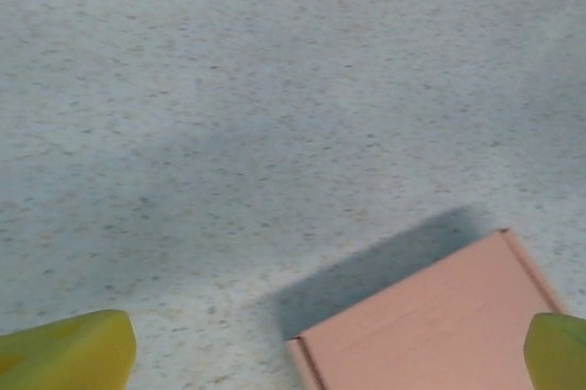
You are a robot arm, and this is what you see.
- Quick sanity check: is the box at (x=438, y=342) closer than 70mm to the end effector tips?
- No.
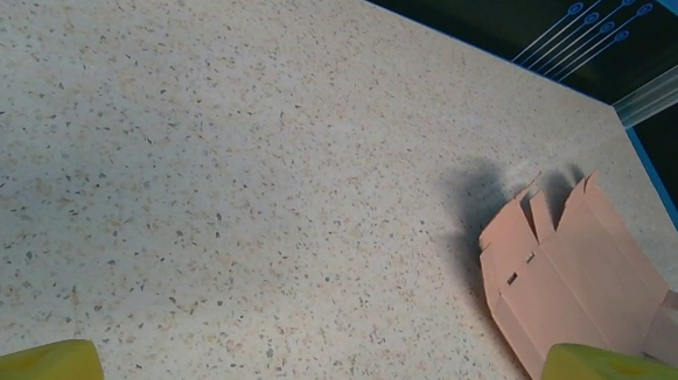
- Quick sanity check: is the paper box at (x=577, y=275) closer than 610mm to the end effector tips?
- Yes.
